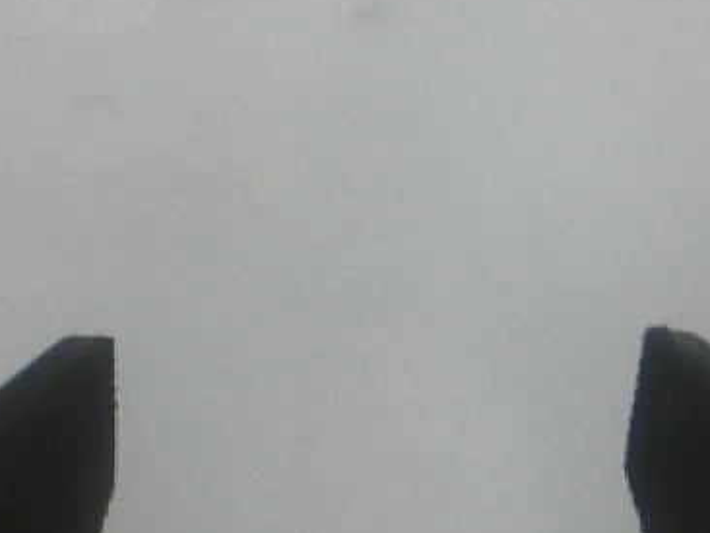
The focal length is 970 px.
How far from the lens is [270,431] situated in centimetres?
36.5

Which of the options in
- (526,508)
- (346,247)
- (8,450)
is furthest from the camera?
(346,247)

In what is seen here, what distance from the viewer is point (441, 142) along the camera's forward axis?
43.1cm

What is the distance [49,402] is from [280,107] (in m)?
0.362

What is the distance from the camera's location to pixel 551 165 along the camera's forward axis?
41.8cm

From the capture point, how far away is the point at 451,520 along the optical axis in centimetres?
34.2

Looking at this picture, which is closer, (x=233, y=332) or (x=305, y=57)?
(x=233, y=332)

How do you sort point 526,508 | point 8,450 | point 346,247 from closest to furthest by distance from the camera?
point 8,450
point 526,508
point 346,247

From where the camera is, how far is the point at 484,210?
16.11 inches

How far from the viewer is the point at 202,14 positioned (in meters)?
0.490

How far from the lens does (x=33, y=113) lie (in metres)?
0.463

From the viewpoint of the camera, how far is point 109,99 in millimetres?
464

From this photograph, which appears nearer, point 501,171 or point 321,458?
point 321,458

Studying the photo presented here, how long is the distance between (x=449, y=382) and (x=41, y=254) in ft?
0.597

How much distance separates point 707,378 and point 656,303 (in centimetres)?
28.6

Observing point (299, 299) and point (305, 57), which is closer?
point (299, 299)

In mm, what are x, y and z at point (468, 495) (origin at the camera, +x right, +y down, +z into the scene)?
(39, 78, 346)

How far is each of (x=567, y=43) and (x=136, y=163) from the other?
21.1cm

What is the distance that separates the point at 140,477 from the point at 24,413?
27.4cm

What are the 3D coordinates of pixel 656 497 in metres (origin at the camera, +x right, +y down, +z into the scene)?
(0.035, 0.026, 0.116)

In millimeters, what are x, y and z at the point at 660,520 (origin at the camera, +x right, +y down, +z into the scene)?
(35, 29, 116)

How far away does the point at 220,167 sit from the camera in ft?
1.426

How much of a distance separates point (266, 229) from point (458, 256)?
0.083 m
